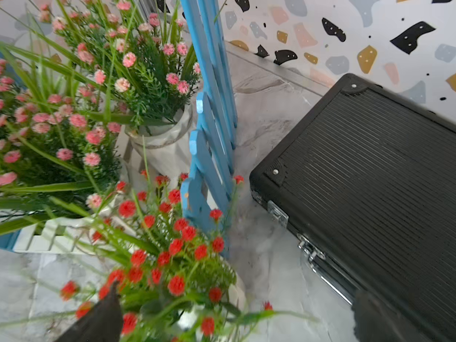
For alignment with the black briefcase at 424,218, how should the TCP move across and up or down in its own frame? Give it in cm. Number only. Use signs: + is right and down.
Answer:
[17.6, 6.1]
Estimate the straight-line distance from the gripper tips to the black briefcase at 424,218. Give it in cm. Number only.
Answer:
22.6
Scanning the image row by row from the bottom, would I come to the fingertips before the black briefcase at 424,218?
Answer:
yes
